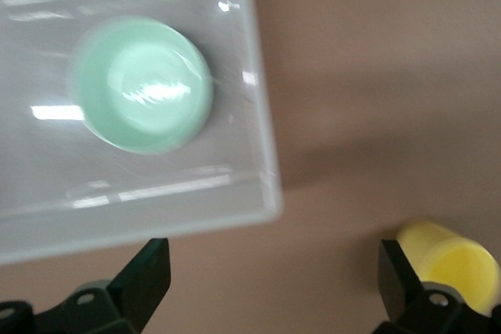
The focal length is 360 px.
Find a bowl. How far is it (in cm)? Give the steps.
Position in the image: (142, 83)
Edge pixels: (90, 36), (192, 137)
Apparent span = √((192 − 90)² + (137 − 36)²) = 144 px
True span ≈ 14.0 cm
Distance from the camera = focal length × true span / apparent span = 360 × 14.0 / 144 = 35.0 cm
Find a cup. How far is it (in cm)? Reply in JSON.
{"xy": [454, 261], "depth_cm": 35.3}
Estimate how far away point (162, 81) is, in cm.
36.2
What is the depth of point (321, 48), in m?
0.373
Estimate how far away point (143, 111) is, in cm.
36.3
